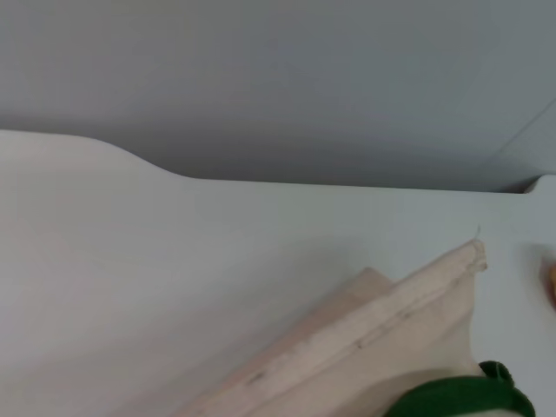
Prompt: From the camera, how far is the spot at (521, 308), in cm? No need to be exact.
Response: 37 centimeters

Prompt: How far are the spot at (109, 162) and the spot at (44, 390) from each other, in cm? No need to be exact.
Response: 13 centimeters

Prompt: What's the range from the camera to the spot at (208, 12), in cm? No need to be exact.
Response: 27 centimeters

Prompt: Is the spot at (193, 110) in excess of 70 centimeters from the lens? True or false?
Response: false

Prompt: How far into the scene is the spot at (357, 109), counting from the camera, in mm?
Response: 352 millimeters

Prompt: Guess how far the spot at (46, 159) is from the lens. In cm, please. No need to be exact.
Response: 30 centimeters

